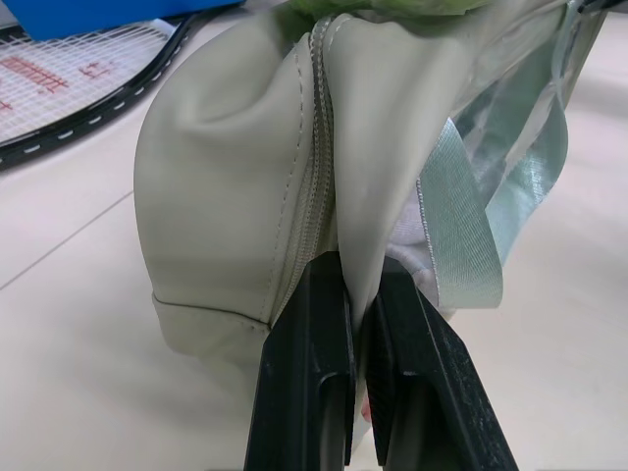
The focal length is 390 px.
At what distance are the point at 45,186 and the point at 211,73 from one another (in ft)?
0.804

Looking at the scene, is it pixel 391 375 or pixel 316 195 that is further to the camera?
pixel 316 195

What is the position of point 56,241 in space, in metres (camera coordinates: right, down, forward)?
(-0.162, 0.003, 0.242)

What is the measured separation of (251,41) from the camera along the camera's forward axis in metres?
0.099

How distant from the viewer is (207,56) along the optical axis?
0.098 meters

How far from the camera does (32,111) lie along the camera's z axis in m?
0.328

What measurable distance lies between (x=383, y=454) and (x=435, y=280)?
0.185 ft

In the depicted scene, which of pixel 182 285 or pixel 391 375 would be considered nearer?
pixel 391 375

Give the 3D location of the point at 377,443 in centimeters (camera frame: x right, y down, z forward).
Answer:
(1.2, 3.8, 7.2)

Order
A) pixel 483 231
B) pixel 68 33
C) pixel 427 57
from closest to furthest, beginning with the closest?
pixel 427 57 < pixel 483 231 < pixel 68 33

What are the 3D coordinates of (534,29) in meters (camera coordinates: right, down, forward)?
(0.079, -0.075, 0.137)

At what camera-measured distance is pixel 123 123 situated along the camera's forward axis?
328 mm

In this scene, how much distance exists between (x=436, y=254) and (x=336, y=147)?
4.5 cm

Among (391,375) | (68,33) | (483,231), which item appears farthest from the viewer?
(68,33)

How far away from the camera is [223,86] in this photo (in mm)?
97

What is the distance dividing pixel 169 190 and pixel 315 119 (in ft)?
0.138

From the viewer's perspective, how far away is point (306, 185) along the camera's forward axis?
0.308 feet

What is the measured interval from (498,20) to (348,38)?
47 mm

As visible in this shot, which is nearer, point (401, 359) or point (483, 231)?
point (401, 359)

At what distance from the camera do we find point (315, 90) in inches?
3.41

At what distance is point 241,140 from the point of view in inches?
3.64

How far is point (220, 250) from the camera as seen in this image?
0.342 ft
